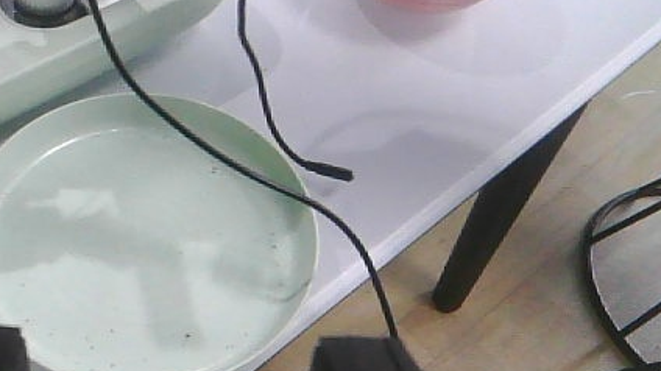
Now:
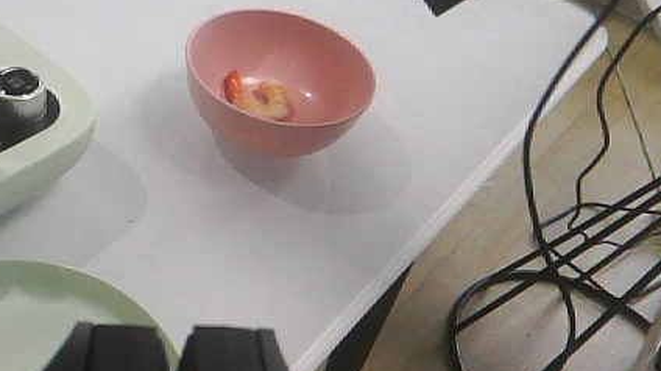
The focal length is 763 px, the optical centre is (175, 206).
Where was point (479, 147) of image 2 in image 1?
[645, 15]
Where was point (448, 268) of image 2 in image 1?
[590, 178]
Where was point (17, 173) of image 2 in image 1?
[160, 9]
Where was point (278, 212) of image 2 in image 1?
[416, 70]
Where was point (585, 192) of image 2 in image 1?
out of view
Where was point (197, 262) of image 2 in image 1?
[329, 112]
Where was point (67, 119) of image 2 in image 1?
out of view
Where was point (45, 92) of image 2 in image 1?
out of view
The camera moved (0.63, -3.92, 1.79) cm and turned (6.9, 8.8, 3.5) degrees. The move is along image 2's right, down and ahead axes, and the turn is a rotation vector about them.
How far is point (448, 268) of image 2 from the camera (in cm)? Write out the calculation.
Same point in image 1: (590, 178)
Lens distortion: small
Without the rotation = (590, 178) rotated by (-6.9, -8.8, -3.5) degrees = (450, 249)
Disparity in y = 249 - 268 = -19 px
Pixels from centre = 249 - 206 = 43 px
Depth = (focal length · move down - pixels from centre · move ahead) / disparity = (763 · (-3.92) - 43 · 1.79) / (-19) = (-2990.96 - 76.97) / (-19) = -3067.93 / (-19) = 161.5 cm
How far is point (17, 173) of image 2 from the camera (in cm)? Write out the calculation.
Same point in image 1: (160, 9)
Lens distortion: small
Without the rotation = (160, 9) rotated by (-6.9, -8.8, -3.5) degrees = (34, 107)
Disparity in y = 107 - 173 = -66 px
Pixels from centre = 107 - 206 = -99 px
Depth = (focal length · move down - pixels from centre · move ahead) / disparity = (763 · (-3.92) - (-99) · 1.79) / (-66) = (-2990.96 - (-177.21)) / (-66) = -2813.75 / (-66) = 42.6 cm
